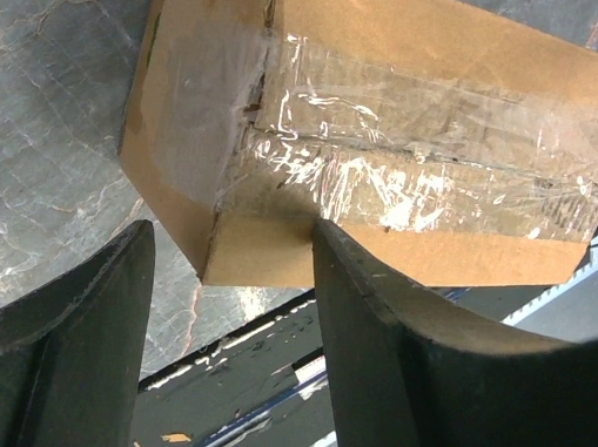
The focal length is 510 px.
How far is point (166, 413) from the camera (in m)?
0.30
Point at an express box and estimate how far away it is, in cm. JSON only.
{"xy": [390, 119], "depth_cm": 15.0}
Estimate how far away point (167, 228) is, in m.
0.17
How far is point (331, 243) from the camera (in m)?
0.12
